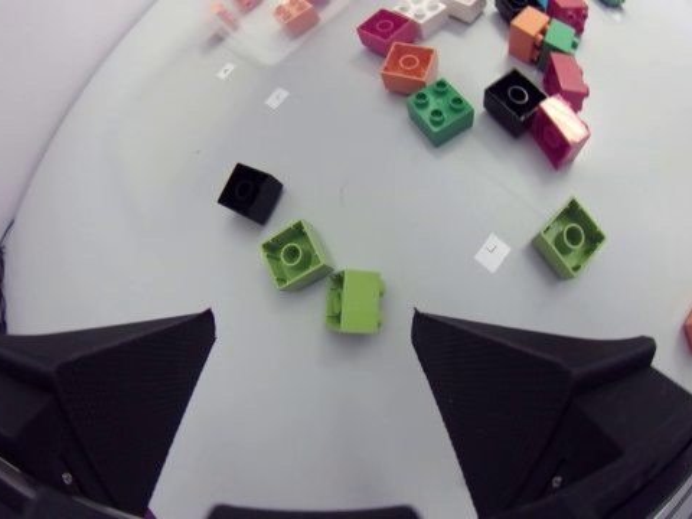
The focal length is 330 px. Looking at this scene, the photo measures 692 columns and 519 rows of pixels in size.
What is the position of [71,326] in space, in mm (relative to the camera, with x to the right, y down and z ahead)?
(-315, 87, 276)

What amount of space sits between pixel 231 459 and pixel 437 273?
0.630ft

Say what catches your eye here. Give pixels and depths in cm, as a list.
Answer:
- lime-green brick (355,302): 16.0 cm

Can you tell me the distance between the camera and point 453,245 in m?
0.182

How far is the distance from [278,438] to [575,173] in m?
0.255

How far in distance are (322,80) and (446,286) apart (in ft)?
0.588

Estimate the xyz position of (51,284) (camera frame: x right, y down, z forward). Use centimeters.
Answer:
(-39.4, 4.4, 30.7)

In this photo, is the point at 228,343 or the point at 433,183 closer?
the point at 433,183

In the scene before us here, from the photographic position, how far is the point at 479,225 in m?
0.179

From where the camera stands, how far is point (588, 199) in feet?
0.526

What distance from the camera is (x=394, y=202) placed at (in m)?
0.196

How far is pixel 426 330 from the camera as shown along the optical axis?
3.99 inches

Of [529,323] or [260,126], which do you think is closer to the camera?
[529,323]

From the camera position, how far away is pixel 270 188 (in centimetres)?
20.3

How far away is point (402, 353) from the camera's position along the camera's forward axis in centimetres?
18.0

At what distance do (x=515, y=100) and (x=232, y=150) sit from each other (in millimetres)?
213

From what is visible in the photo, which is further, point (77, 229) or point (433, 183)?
point (77, 229)

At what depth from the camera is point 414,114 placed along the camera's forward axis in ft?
0.624
